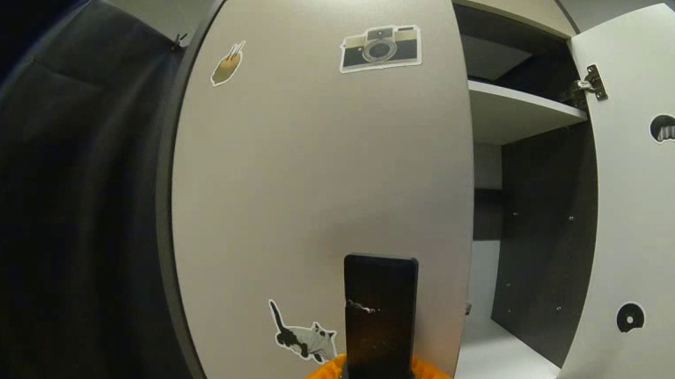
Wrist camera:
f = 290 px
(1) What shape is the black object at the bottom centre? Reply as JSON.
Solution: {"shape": "rectangular"}
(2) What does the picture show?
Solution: A pale cabinet with stickers on its closed door stands beside an open section with mostly empty shelves, with a black and orange object at the bottom of the view.
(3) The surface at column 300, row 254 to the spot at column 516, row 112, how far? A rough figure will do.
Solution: approx 13 in
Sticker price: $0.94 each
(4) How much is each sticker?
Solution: Each sticker costs $0.94.
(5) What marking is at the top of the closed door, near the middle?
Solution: There is a sticker of a camera with a white outline.
